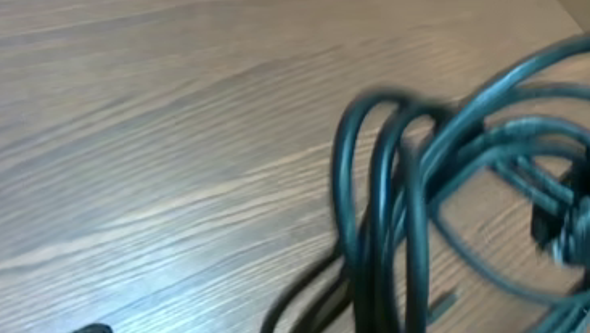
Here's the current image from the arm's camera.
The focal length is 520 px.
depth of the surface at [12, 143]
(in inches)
19.3 in
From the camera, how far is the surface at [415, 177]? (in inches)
4.6 in
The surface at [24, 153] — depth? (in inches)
19.2 in
